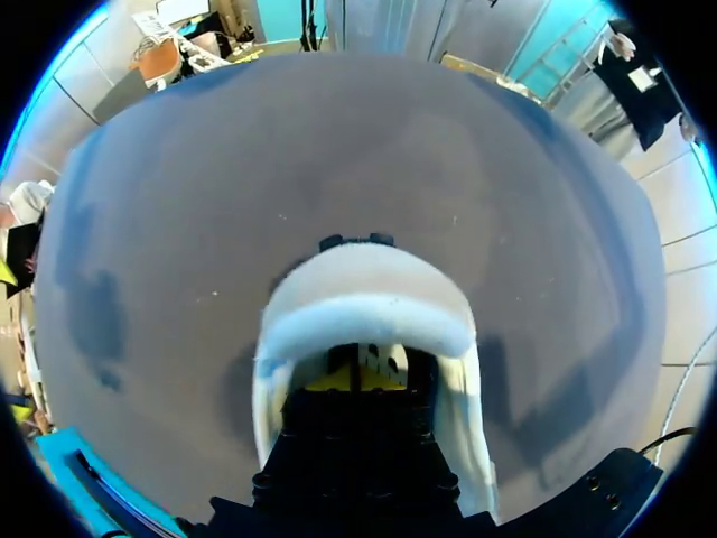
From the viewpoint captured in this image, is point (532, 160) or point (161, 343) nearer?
point (161, 343)

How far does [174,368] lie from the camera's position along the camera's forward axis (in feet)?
0.47

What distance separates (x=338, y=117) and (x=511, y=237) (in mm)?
185

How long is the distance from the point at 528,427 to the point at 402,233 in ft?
0.71

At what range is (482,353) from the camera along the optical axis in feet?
0.50

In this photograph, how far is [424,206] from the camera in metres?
0.17

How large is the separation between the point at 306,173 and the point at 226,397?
18.5 cm

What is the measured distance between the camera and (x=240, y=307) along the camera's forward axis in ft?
0.51

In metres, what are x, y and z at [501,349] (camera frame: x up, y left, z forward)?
(-0.058, -0.113, 0.154)

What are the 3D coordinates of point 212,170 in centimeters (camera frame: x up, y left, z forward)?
(9.4, 13.0, 17.0)

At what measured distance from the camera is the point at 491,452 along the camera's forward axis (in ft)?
0.46

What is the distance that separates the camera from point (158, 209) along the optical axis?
0.16 m

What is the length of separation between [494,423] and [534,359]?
6.5cm

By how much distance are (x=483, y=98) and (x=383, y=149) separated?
0.17m

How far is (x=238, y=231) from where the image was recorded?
0.16 meters

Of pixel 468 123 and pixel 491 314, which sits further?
pixel 468 123

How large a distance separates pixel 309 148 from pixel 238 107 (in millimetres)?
116

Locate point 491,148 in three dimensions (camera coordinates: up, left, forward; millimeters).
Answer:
(125, -133, 183)

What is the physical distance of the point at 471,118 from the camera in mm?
189

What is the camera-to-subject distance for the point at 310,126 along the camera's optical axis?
7.04 inches
